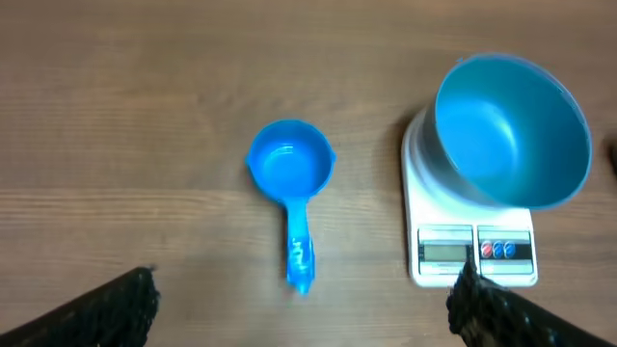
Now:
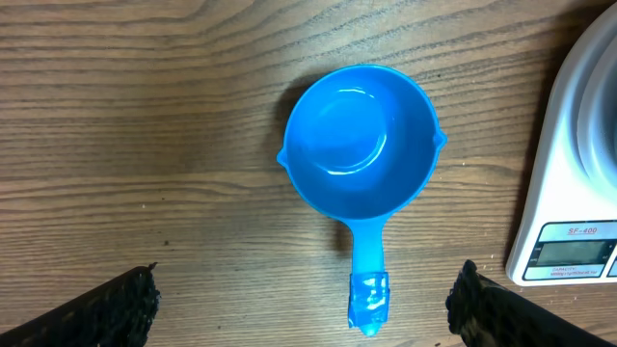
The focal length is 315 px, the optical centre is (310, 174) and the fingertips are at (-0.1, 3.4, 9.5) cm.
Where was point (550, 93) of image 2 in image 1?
[401, 152]
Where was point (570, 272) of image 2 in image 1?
[451, 269]
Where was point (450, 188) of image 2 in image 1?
[357, 208]
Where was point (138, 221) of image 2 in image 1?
[149, 221]
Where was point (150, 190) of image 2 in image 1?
[163, 199]
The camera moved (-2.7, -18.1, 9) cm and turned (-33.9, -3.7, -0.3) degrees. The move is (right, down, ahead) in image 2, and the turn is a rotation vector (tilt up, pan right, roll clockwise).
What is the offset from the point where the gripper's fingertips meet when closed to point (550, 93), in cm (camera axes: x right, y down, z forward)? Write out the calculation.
Same point in image 1: (401, 152)
Lens distortion: small
Corrected for the turn = (401, 152) rotated by (33.9, 3.7, 0.3) degrees = (453, -74)
Shift in y = -74 - 93 = -167 px
Pixels from centre = -74 - 174 = -248 px
Depth = (focal length * move down - pixels from centre * move ahead) / shift = (315 * (-18.1) - (-248) * 9) / (-167) = (-5701.5 - (-2232)) / (-167) = -3469.5 / (-167) = 20.8 cm
Right of the camera ≈ 16.2 cm
Down from the camera ≈ -5.4 cm
Offset = (right, down, depth) - fingertips = (16.2, -5.4, 20.8) - (-0.1, 3.4, 9.5) = (16.3, -8.8, 11.3) cm
Would the fingertips close on that exact spot? no
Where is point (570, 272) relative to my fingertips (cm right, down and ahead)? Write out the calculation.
Same point in image 1: (451, 269)
Lens distortion: small
Corrected for the turn = (451, 269) rotated by (33.9, 3.7, 0.3) degrees = (477, 78)
Shift in y = 78 - 272 = -194 px
Pixels from centre = 78 - 174 = -96 px
Depth = (focal length * move down - pixels from centre * move ahead) / shift = (315 * (-18.1) - (-96) * 9) / (-194) = (-5701.5 - (-864)) / (-194) = -4837.5 / (-194) = 24.9 cm
Right of the camera ≈ 20.9 cm
Down from the camera ≈ 7.9 cm
Offset = (right, down, depth) - fingertips = (20.9, 7.9, 24.9) - (-0.1, 3.4, 9.5) = (21.0, 4.5, 15.4) cm
Would the fingertips close on that exact spot? no
